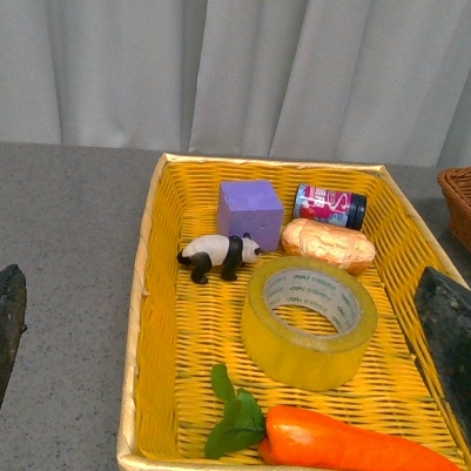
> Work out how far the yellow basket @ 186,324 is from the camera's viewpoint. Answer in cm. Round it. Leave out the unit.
44
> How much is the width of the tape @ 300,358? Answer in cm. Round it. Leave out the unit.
10
